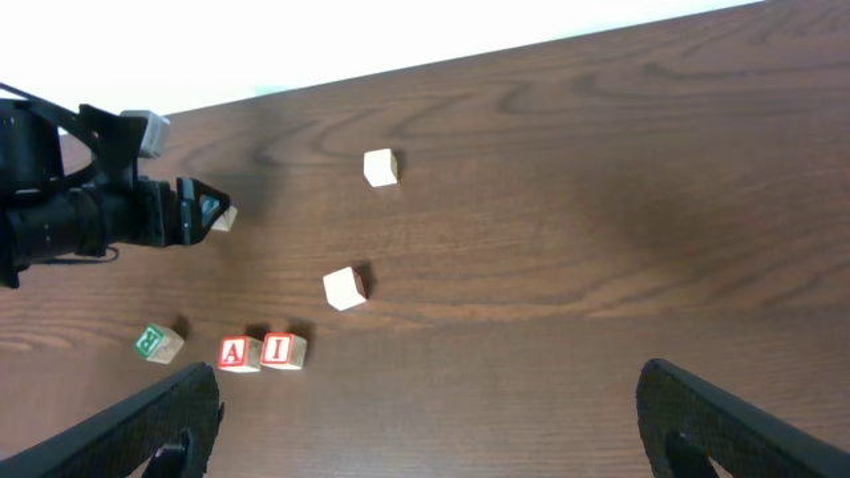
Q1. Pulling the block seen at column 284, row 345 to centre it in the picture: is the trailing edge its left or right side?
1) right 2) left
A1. 2)

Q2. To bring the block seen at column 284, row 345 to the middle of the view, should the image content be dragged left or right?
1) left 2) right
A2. 2)

